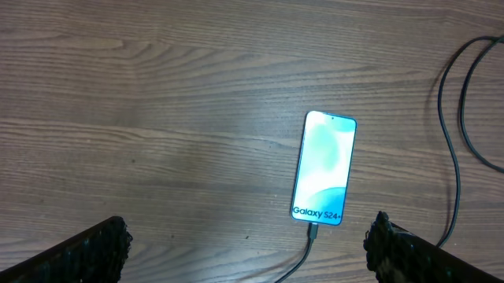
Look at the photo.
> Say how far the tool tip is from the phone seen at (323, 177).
roughly 292 mm
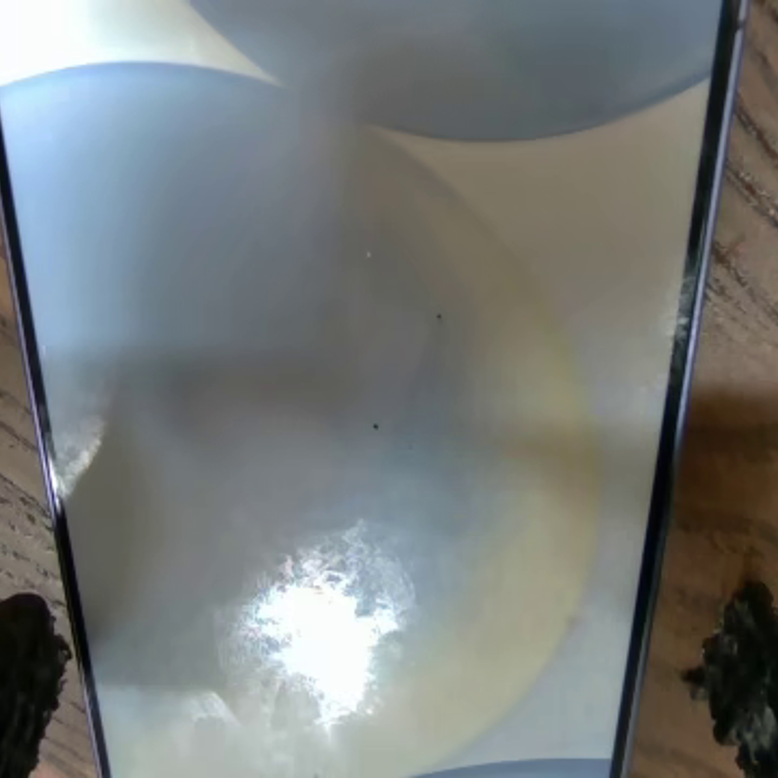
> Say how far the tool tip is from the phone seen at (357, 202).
roughly 58 mm
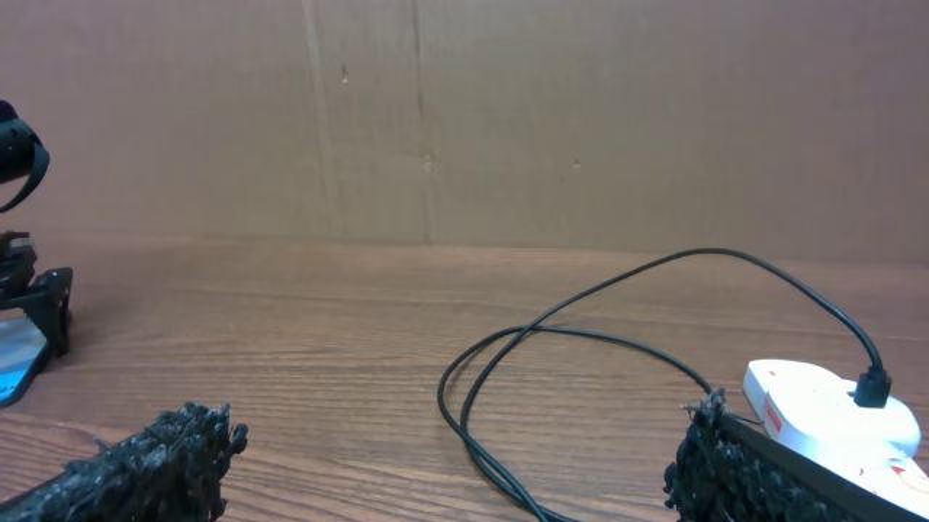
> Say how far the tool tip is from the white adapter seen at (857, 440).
roughly 274 mm
